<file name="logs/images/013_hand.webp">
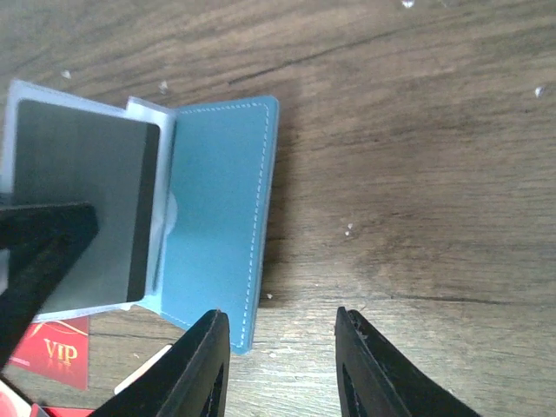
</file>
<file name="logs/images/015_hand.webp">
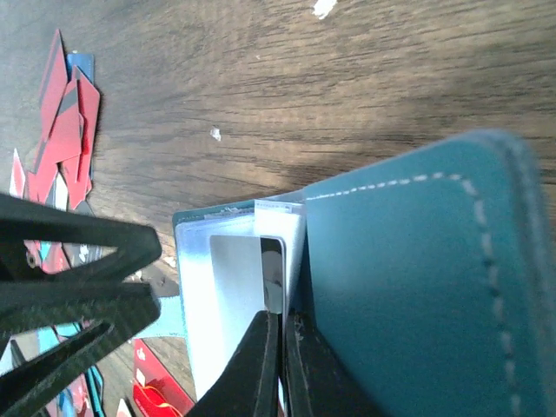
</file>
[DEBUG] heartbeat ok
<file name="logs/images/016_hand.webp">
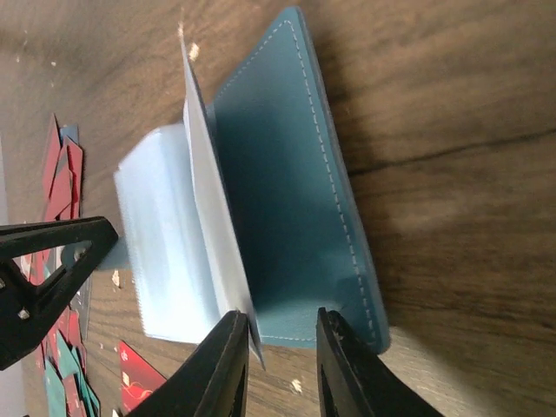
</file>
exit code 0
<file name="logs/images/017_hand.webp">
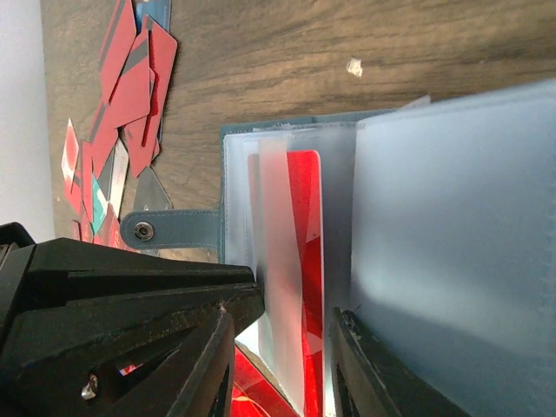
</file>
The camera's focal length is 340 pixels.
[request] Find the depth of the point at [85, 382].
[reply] approx. 10.1 centimeters
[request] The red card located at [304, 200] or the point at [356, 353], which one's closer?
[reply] the point at [356, 353]
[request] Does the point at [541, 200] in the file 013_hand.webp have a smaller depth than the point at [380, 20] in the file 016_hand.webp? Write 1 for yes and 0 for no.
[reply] 0
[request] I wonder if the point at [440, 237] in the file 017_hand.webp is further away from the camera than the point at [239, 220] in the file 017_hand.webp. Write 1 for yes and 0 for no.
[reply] 0
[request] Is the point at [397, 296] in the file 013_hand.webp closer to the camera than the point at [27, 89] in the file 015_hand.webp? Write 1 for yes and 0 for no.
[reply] 1
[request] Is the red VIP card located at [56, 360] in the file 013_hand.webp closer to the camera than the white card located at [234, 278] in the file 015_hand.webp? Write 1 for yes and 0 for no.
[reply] 0
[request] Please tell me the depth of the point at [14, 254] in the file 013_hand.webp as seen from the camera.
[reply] approx. 12.1 centimeters
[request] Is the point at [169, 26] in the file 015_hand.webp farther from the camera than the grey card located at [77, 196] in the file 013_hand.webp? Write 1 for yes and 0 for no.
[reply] 1
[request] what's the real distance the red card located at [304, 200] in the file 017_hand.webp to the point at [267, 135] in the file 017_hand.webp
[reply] approx. 3.8 centimeters
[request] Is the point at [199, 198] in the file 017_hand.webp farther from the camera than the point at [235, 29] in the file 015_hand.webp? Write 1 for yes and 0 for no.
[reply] 1
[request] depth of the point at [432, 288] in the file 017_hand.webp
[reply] approx. 6.8 centimeters
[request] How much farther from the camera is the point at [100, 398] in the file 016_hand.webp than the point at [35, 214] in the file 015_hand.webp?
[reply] 17.1 centimeters
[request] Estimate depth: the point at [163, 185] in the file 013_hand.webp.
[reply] approx. 16.2 centimeters
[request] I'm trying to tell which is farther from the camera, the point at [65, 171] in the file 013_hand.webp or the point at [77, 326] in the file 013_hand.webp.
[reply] the point at [77, 326] in the file 013_hand.webp
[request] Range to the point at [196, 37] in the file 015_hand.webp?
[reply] approx. 14.3 centimeters
